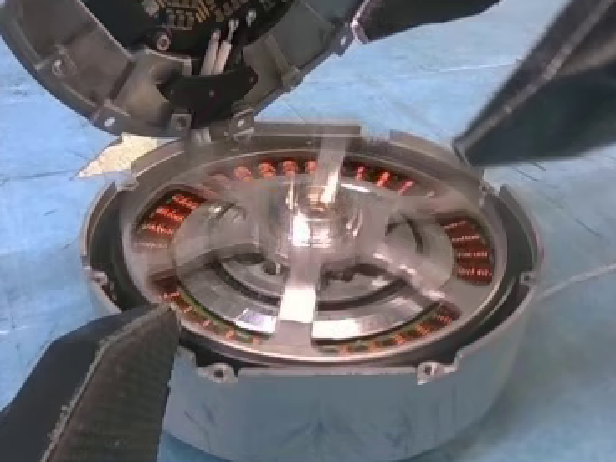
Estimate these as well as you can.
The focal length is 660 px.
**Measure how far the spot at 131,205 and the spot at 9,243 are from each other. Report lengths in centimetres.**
6.0

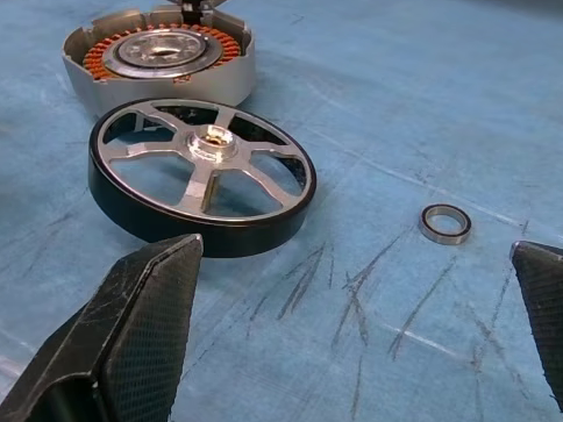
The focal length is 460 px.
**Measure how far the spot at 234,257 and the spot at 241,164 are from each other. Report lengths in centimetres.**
3.7

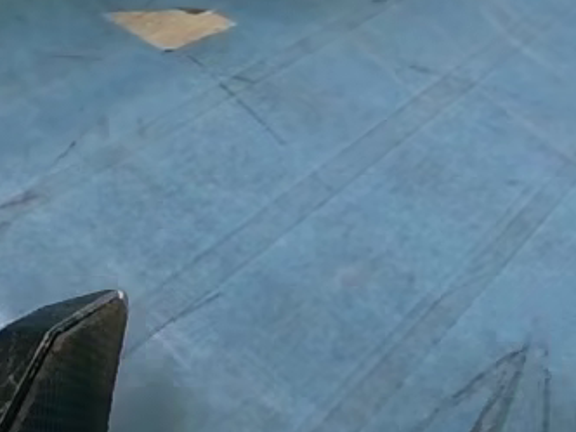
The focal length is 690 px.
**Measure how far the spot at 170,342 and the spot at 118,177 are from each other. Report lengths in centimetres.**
4.5

